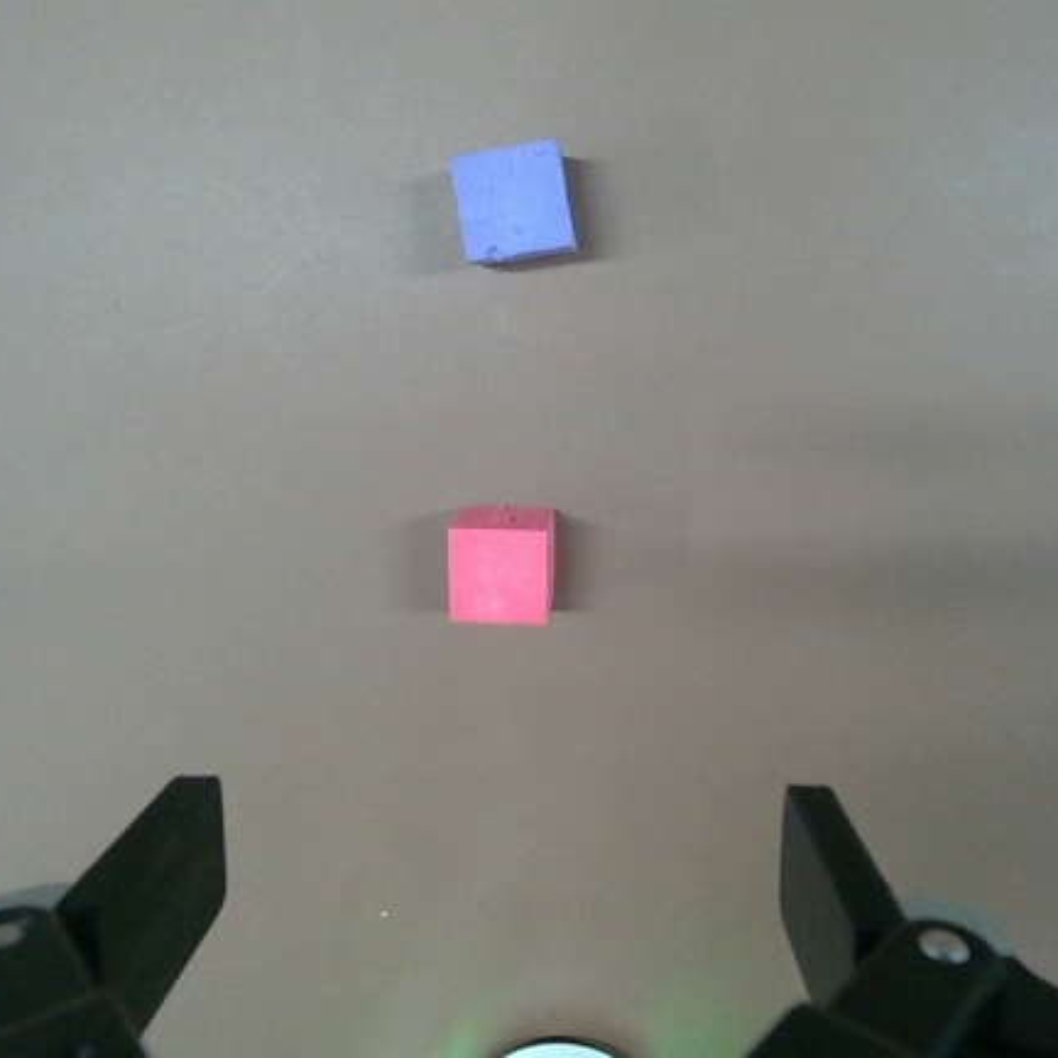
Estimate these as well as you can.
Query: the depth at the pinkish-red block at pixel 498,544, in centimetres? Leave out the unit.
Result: 57.1
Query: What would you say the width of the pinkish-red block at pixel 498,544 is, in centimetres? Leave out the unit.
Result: 6.4
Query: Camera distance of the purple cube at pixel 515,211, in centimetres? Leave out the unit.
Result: 53.6
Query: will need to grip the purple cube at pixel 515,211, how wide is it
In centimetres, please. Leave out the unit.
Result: 6.2
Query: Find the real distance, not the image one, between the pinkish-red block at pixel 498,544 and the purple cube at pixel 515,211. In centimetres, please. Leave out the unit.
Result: 19.4
